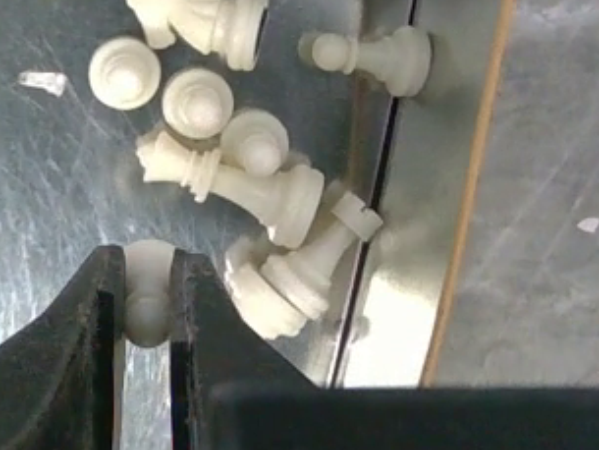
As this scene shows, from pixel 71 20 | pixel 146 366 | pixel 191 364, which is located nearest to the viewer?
pixel 191 364

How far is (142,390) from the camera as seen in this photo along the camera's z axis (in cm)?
21.2

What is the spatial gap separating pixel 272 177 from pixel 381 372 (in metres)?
0.05

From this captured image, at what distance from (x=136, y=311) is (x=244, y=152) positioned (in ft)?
0.19

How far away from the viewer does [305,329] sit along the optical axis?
21.5cm

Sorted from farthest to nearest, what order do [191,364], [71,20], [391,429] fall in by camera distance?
[71,20]
[191,364]
[391,429]

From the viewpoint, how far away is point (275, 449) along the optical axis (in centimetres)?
3.5

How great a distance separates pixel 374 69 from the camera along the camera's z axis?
7.58 inches

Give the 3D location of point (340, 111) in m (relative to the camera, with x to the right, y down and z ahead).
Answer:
(0.009, -0.027, 0.203)

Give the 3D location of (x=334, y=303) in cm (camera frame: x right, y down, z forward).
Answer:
(0.8, 1.9, 21.4)

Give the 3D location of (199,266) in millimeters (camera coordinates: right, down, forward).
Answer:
(-17, 7, 140)

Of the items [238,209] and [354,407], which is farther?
[238,209]

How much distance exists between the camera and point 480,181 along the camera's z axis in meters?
0.22

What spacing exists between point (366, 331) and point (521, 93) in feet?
0.23

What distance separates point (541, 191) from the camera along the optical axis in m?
0.22

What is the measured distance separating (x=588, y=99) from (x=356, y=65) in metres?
0.07

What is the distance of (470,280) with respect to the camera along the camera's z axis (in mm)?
227

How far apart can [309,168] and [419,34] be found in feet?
0.12

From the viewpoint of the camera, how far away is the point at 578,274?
0.764ft

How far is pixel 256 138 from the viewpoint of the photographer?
0.622 ft

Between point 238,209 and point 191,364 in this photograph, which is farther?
point 238,209

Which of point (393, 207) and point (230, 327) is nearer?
point (230, 327)

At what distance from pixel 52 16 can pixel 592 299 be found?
155 millimetres
